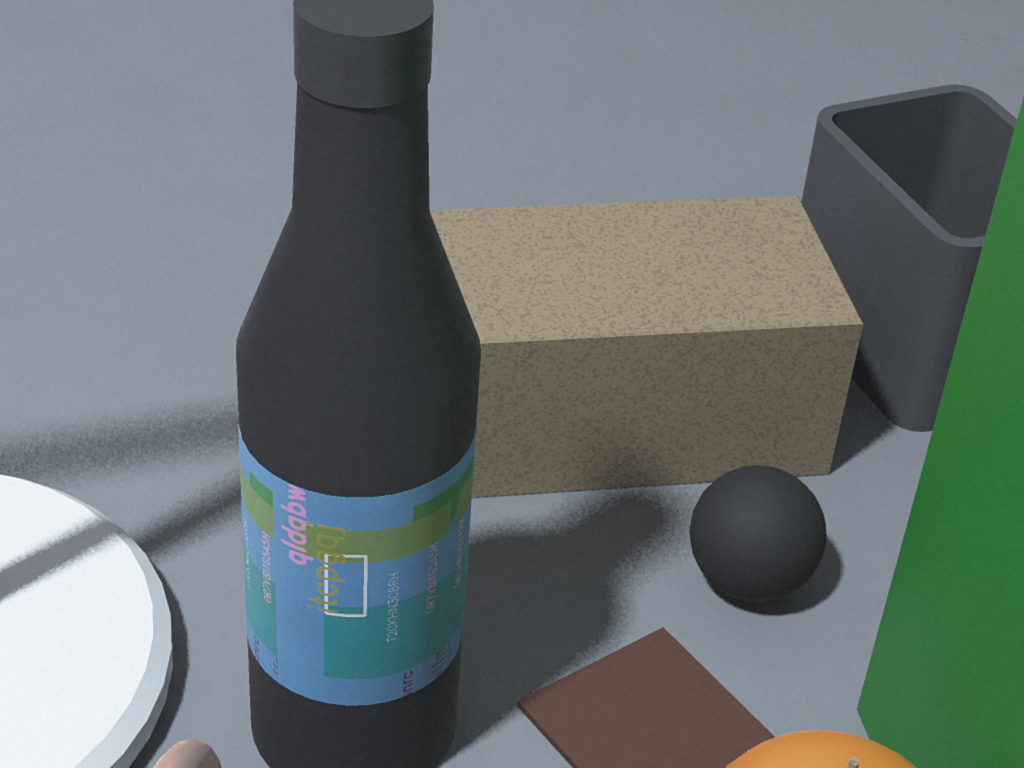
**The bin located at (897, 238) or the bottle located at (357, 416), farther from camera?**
the bin

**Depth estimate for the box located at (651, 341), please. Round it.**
23in

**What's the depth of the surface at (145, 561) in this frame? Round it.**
22in

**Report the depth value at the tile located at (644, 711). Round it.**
21in

